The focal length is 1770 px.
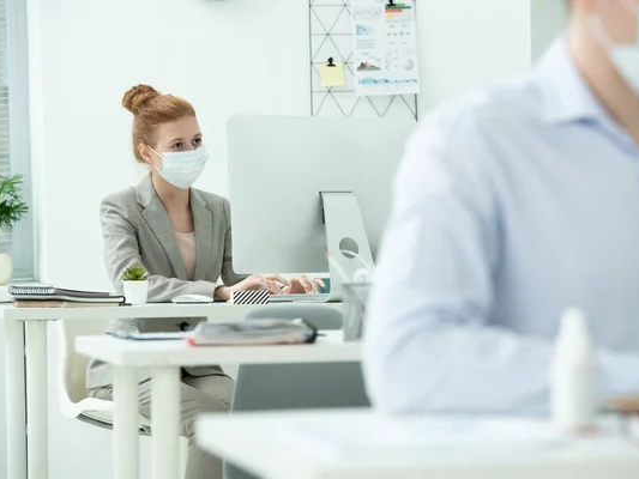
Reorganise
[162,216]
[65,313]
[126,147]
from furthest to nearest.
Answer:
[126,147], [162,216], [65,313]

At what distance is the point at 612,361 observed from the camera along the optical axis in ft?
5.88

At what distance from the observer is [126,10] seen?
21.4 feet

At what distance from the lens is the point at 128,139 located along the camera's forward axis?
21.4 ft

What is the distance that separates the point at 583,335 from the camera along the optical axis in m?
1.66

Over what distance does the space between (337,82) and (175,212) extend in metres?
1.44

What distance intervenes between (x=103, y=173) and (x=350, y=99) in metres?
1.02

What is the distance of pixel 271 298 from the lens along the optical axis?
482 centimetres

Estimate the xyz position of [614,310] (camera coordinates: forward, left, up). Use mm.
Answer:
(2017, -336, -81)

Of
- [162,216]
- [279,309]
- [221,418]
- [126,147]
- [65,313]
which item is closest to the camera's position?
[221,418]

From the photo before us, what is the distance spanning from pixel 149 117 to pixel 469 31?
1807 mm

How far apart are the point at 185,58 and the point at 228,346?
3595 mm

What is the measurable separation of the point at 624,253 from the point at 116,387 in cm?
167

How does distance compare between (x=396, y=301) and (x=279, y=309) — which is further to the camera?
(x=279, y=309)

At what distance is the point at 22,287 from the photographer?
4.67m

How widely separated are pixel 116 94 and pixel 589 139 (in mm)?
4586

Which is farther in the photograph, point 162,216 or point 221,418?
point 162,216

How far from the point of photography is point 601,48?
205 cm

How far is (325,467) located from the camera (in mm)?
1387

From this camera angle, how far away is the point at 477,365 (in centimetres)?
181

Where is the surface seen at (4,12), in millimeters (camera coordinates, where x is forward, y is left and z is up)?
(6702, 1192, 859)

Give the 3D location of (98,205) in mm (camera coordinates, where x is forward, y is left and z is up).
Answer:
(6457, 804, 124)

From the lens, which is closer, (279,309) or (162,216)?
(279,309)
